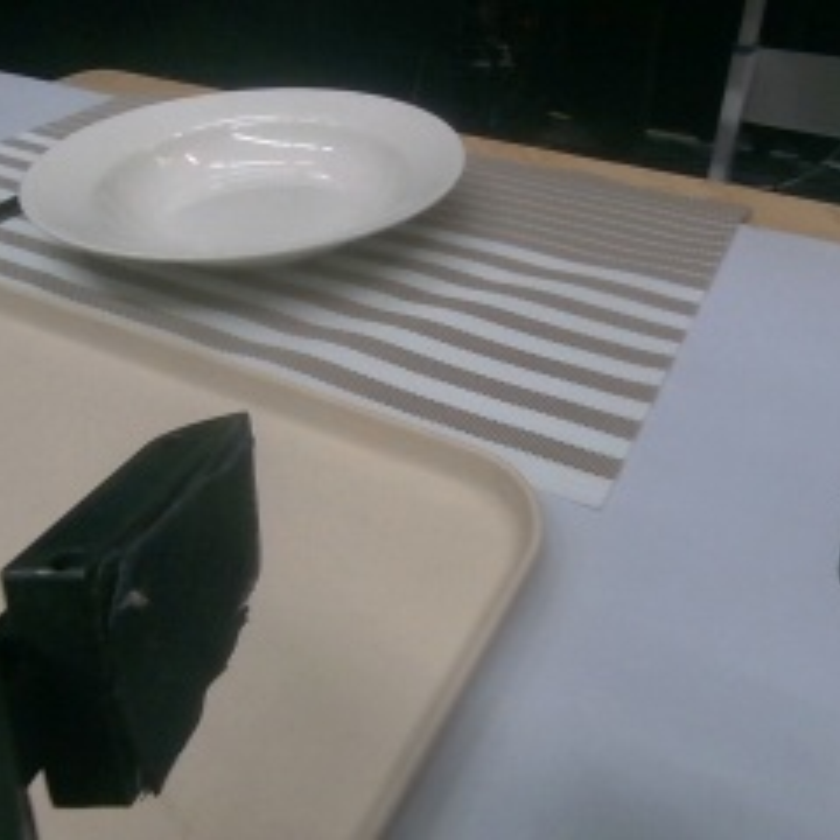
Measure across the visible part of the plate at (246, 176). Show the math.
True size: about 20.8 cm
Edge pixels: (22, 195), (465, 161)
Size in pixels = sqrt((465 - 22)^2 + (195 - 161)^2) = 444 px
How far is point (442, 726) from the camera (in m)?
0.179
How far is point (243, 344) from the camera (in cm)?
31.5
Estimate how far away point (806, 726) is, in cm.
19.2
